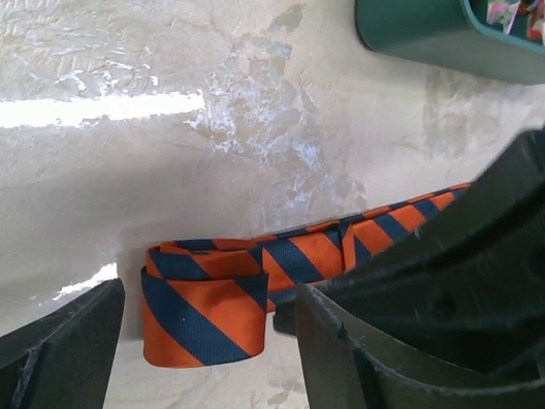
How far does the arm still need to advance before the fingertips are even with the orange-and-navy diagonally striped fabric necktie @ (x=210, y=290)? About 2.8 centimeters along the axis.
